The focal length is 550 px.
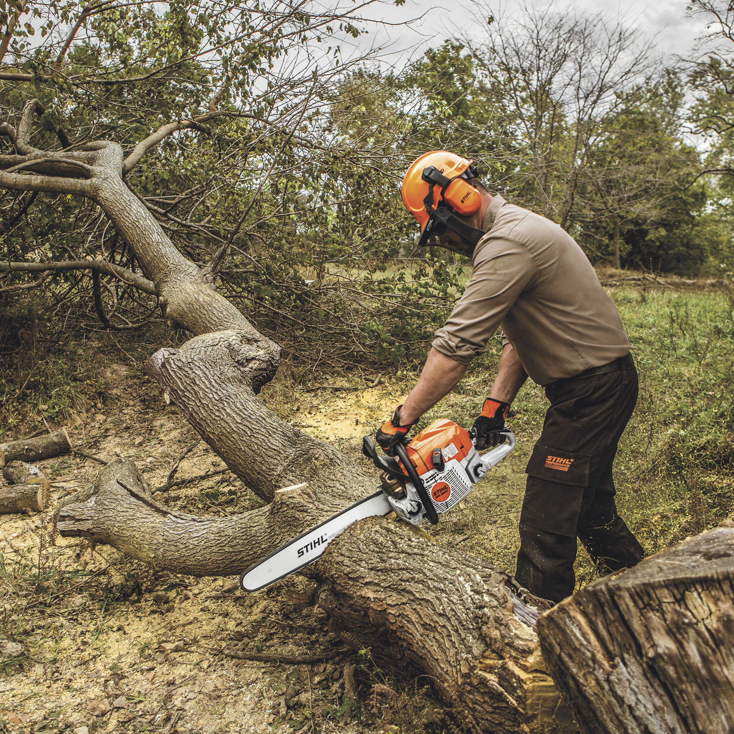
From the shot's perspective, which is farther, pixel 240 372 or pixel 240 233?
pixel 240 233

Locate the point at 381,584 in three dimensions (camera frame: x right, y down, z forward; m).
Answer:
(0.06, 0.81, 2.04)

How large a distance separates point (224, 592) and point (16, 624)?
92cm

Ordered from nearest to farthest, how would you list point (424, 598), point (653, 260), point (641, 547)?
point (424, 598), point (641, 547), point (653, 260)

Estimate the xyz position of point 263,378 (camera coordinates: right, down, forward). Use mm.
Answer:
(-702, 81, 3729)

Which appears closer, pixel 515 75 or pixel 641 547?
pixel 641 547

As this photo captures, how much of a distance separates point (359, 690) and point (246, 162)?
15.7ft

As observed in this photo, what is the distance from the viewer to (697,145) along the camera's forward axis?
46.9ft

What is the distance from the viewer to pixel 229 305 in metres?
4.20

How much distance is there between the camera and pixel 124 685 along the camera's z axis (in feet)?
7.20

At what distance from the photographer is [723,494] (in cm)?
316

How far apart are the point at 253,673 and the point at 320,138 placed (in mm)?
4675

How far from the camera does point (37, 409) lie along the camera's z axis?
4.79 meters

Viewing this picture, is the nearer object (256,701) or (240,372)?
(256,701)

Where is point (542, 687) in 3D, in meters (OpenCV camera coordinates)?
(0.49, 0.90, 1.54)

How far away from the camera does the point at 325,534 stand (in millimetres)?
2225

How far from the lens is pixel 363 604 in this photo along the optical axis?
2051 millimetres

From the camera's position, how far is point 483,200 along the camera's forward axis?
2168 mm

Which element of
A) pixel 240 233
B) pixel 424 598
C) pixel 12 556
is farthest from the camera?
pixel 240 233

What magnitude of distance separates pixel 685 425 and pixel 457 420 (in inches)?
66.4

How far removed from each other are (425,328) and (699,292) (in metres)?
8.00

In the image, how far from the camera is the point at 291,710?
6.74 ft

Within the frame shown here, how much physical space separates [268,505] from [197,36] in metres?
4.59
